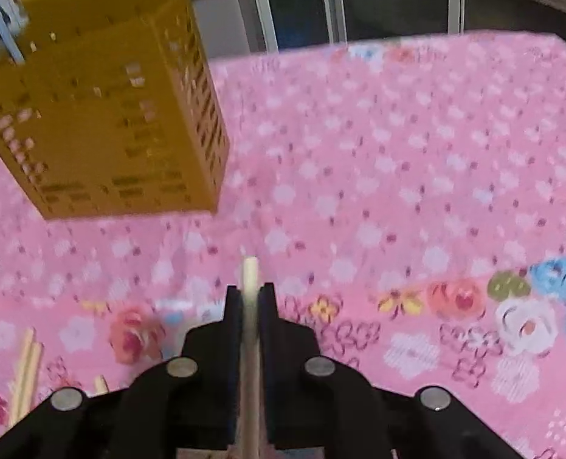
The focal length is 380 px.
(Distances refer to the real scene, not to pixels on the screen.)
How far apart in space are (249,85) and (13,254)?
258 millimetres

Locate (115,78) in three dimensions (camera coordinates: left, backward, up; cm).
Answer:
(8.6, -16.8, 7.7)

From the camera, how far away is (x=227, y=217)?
23.3cm

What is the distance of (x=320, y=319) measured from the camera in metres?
0.182

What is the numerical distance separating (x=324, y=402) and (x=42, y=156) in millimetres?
231

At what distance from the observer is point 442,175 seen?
232mm

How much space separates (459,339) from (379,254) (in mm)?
65

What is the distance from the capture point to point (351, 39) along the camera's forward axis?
126.1cm

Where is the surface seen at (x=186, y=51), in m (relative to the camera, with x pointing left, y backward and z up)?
(0.055, -0.194, 0.102)

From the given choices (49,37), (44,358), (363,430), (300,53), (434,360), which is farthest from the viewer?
(300,53)

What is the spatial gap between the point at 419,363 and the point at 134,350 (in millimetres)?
144

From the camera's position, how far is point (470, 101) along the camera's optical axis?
0.918 ft

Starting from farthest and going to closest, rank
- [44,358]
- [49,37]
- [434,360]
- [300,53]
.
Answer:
[300,53]
[49,37]
[44,358]
[434,360]

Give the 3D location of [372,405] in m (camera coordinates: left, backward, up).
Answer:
(-0.018, -0.065, -0.034)

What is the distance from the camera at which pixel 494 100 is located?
0.913 feet

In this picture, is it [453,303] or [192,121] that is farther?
[192,121]

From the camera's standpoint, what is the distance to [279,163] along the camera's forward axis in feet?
0.850

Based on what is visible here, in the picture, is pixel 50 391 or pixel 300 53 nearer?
pixel 50 391

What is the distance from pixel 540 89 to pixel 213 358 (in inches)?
14.68

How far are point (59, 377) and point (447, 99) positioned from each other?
349mm

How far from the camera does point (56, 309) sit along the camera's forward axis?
0.201 meters

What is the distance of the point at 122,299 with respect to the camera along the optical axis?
0.203 metres

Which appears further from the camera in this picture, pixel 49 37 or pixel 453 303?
pixel 49 37
